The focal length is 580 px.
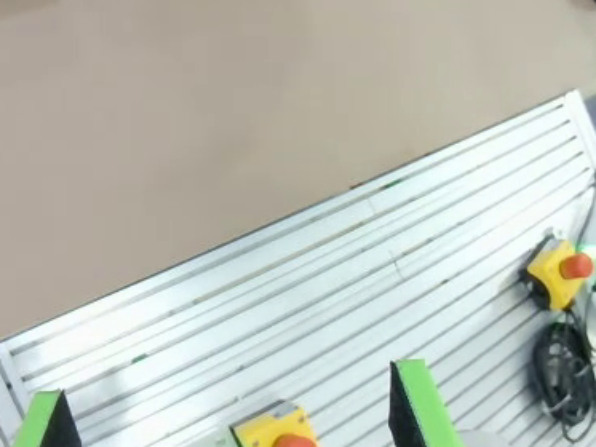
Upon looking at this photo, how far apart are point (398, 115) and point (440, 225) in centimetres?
22.4

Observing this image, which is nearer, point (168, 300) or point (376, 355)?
point (168, 300)

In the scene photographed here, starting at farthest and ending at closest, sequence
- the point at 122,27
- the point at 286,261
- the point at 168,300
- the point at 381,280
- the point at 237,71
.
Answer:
the point at 381,280 → the point at 286,261 → the point at 168,300 → the point at 237,71 → the point at 122,27

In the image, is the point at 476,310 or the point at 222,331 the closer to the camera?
the point at 222,331

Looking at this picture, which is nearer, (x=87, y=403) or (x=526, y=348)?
(x=87, y=403)

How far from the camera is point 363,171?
0.587 m

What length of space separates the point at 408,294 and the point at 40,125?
1.635 feet

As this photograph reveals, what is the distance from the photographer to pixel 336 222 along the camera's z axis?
2.359 ft

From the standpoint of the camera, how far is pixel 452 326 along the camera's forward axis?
30.39 inches

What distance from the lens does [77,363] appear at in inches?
22.40

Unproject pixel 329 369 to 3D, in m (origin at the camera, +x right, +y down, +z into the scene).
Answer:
(0.041, 0.176, 0.688)

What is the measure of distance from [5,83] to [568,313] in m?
0.835

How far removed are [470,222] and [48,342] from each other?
0.581 meters

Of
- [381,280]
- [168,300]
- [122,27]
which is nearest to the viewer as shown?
[122,27]

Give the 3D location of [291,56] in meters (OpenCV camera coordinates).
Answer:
(-0.004, -0.169, 0.573)

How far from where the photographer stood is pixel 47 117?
0.462 m

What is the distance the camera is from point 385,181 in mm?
760

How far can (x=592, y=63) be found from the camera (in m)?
0.803

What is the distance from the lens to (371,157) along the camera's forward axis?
1.949 feet

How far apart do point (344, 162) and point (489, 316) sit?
1.231 ft

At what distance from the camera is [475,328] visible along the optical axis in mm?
787

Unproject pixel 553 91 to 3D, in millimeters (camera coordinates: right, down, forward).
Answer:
(360, -181, 744)

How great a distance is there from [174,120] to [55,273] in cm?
17.4
